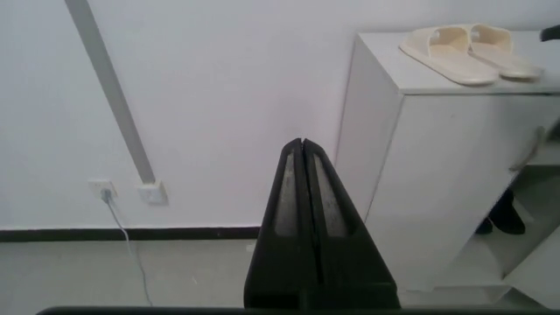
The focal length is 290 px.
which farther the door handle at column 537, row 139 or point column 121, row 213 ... point column 121, row 213
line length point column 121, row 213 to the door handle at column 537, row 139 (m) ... 1.216
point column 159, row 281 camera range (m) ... 1.036
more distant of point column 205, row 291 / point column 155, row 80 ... point column 205, row 291
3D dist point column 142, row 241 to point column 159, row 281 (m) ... 0.190
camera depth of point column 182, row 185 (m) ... 0.973
